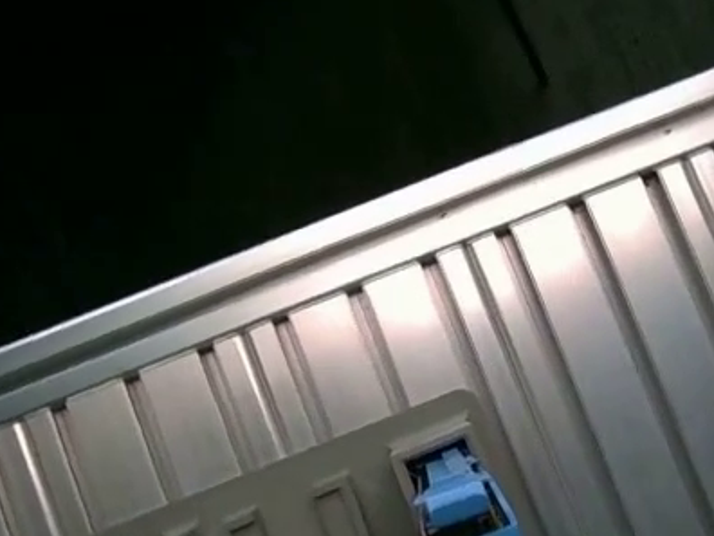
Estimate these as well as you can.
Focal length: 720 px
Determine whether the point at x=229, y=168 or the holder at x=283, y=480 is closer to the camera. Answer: holder at x=283, y=480
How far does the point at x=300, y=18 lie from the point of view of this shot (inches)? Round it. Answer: 46
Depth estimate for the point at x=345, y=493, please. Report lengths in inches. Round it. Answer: 13
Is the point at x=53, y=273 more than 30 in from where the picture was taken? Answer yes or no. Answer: yes
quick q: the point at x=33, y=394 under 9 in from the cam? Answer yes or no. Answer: no
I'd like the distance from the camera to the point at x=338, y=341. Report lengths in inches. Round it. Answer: 14
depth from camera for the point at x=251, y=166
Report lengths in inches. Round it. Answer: 45
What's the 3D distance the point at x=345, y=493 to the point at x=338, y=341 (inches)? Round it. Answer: 3
